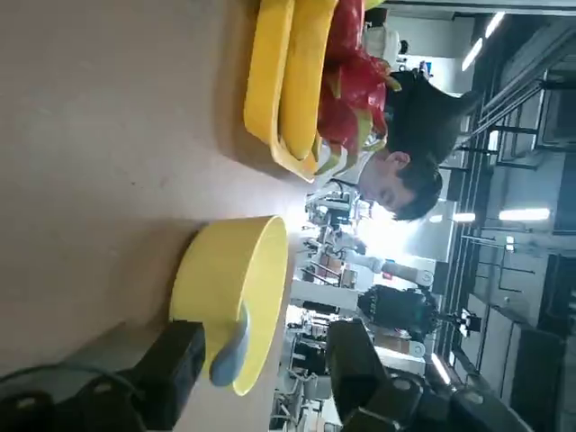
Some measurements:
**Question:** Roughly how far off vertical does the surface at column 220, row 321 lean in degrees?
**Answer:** 15 deg.

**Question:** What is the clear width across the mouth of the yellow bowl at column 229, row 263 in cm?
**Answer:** 11.1 centimetres.

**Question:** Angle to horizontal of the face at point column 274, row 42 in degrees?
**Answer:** 59 deg.

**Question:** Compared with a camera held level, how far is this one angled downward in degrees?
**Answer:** 12 deg.

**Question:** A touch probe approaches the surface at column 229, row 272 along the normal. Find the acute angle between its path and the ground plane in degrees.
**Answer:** 16 deg.

